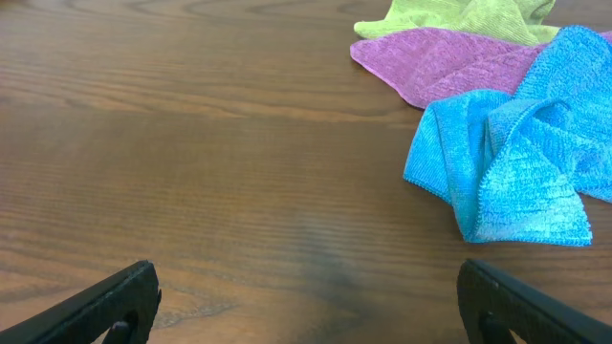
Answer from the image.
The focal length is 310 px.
How far must I translate sideways so my jaws align with the blue cloth seen at <511, 152>? Answer in a sentence.
Answer: The off-center distance of the blue cloth seen at <511, 152> from the gripper centerline is 139 millimeters right.
Would the hand remain short of the blue cloth seen at <511, 152> following a 70 millimeters forward move along its axis?
Answer: Yes
